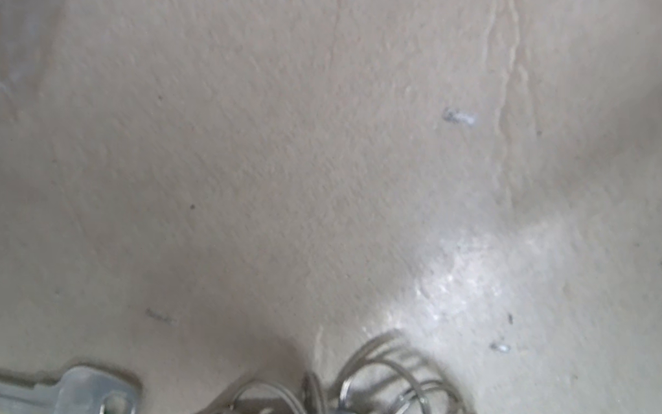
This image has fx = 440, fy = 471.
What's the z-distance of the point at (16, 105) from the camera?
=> 8.6 cm, roughly.
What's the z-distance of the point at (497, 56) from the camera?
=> 8.4 cm, roughly.
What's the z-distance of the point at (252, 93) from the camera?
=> 8.6 cm, roughly.
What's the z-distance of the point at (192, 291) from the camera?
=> 9.9 cm, roughly.
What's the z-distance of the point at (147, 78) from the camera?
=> 8.5 cm, roughly.
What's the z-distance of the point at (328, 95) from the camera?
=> 8.6 cm, roughly.
